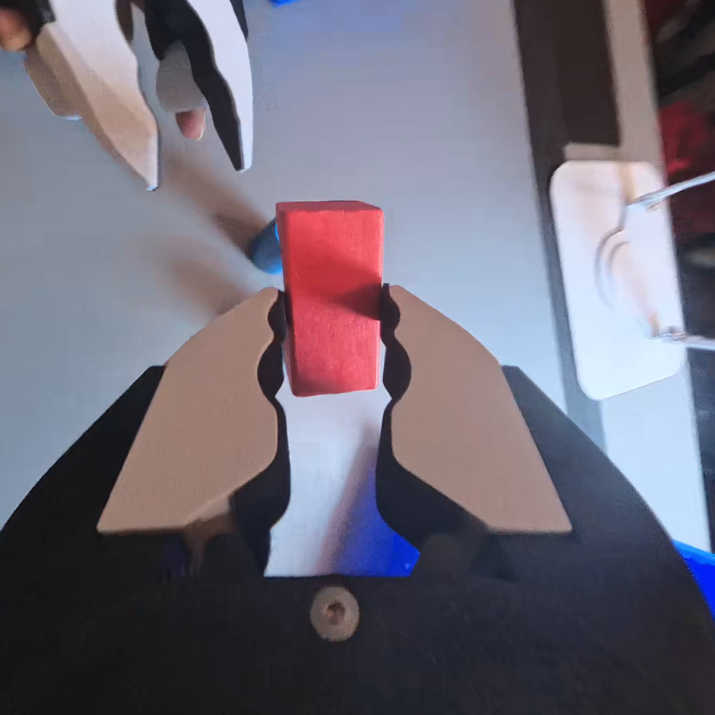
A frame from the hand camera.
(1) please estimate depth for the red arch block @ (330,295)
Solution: 12.7 cm.
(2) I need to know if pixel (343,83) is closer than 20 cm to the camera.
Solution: No.
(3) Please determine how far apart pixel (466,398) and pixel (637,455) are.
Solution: 45.1 cm.
